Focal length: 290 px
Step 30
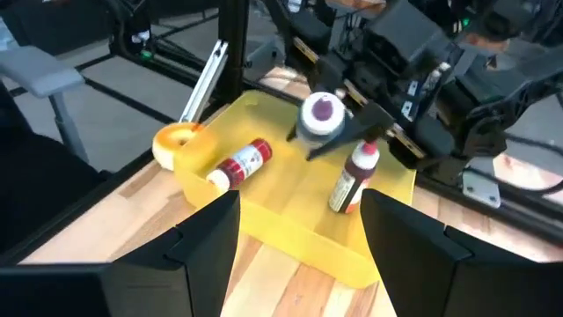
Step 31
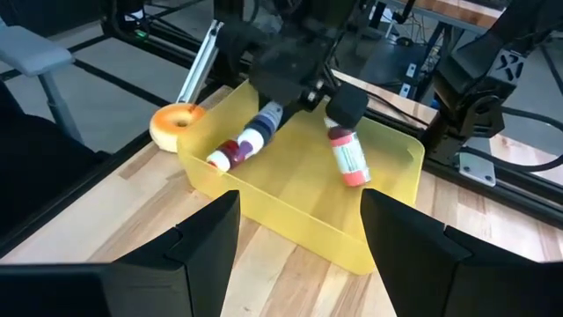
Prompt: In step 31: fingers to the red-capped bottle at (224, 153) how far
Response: 245 mm

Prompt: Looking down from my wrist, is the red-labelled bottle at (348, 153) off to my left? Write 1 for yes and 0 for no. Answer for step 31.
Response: 0

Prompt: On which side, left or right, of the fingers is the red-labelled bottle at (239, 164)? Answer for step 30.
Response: left

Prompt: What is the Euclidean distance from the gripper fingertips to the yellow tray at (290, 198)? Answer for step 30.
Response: 268 mm

